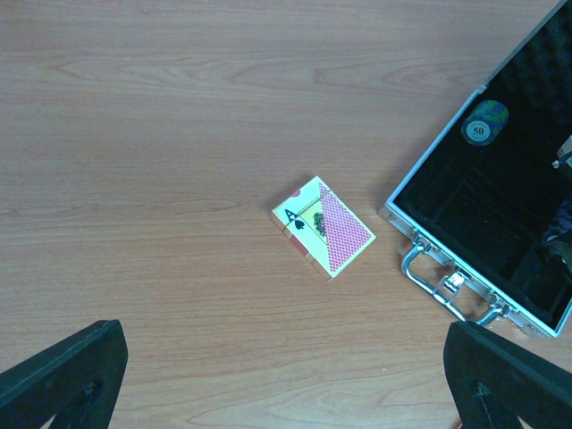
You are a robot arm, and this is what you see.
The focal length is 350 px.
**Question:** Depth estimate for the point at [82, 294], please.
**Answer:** 32.8cm

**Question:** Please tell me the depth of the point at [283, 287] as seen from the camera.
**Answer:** 34.9cm

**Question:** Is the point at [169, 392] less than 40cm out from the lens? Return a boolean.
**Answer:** True

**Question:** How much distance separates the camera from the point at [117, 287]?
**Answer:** 33.4cm

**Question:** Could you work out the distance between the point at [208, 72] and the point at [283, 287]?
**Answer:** 27.6cm

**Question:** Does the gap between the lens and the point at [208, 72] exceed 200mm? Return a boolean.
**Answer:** True

